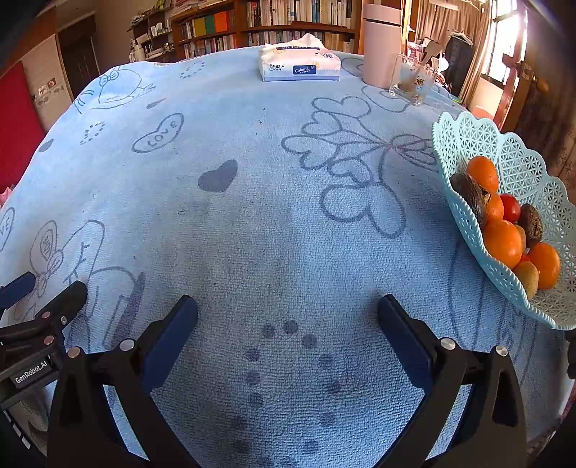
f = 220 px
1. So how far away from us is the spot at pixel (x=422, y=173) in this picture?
6.5 inches
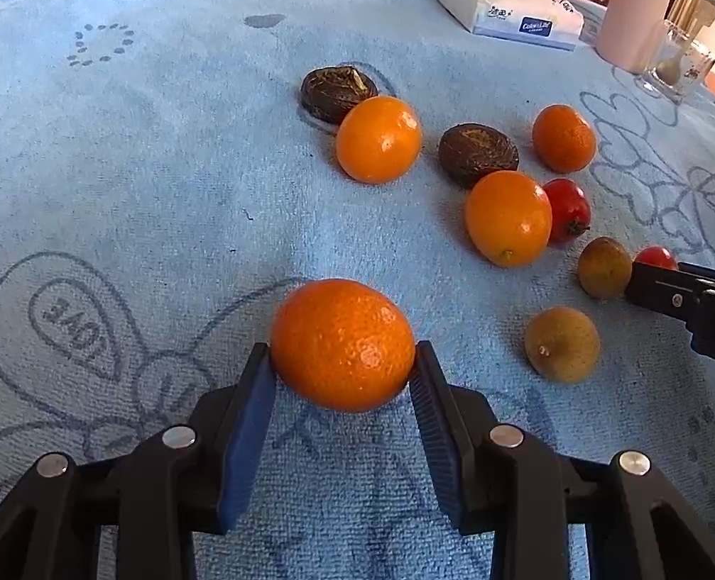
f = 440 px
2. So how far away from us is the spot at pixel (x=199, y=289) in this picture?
5.8 inches
